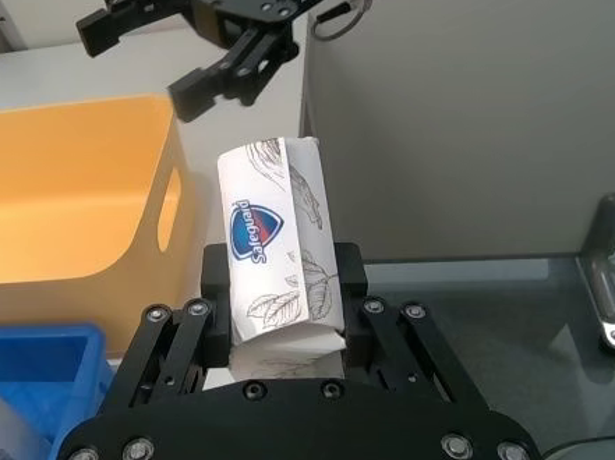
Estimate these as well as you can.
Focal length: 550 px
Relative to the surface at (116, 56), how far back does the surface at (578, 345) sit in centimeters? The surface at (578, 345) is farther by 41.3 centimeters.
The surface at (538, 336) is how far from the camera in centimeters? Depth: 122.8 centimeters.
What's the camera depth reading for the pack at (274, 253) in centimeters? Depth: 15.3 centimeters.
